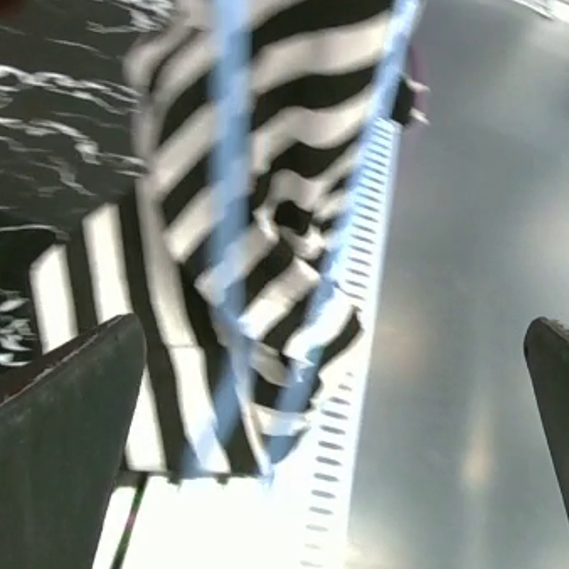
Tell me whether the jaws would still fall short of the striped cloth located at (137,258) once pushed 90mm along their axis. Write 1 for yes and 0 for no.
1
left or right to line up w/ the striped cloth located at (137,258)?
The striped cloth located at (137,258)? left.
